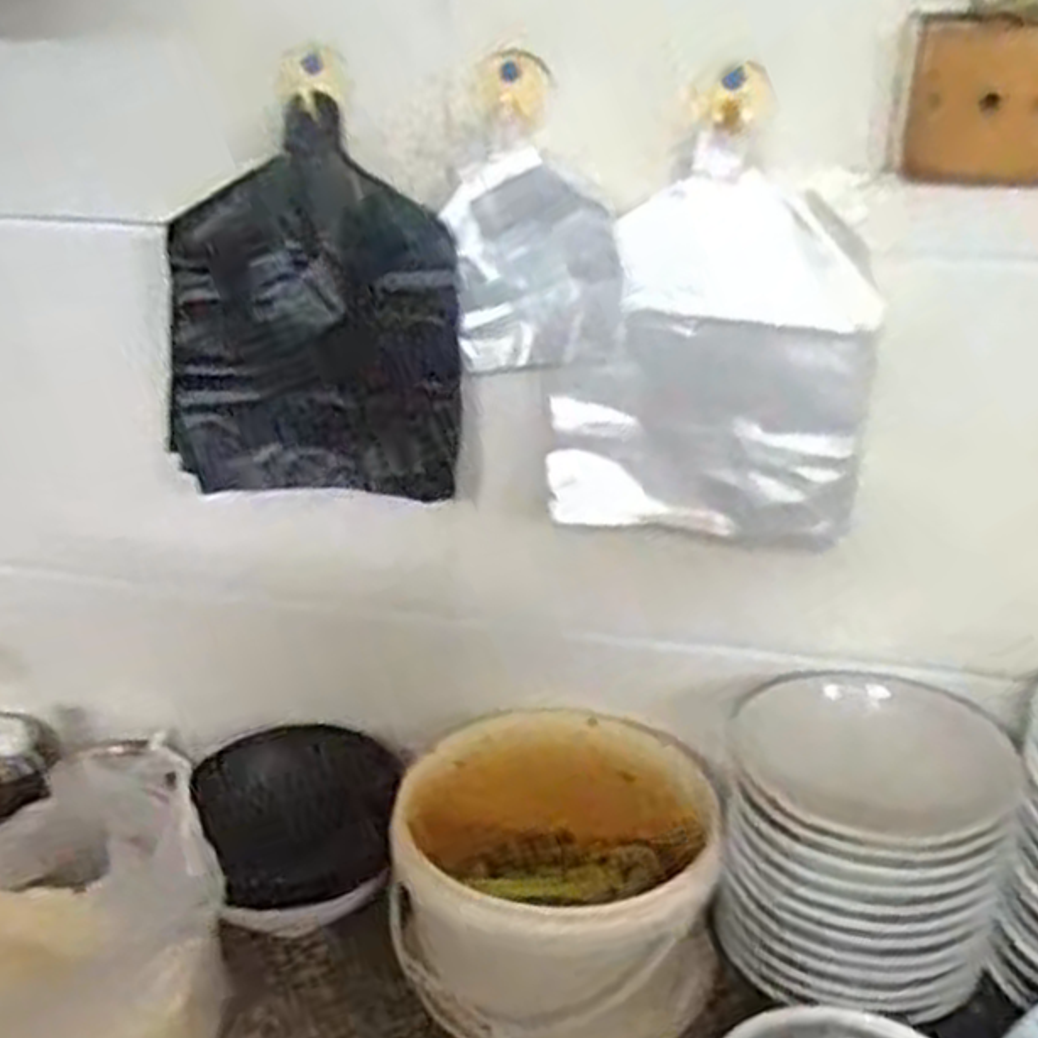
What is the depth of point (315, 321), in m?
0.91
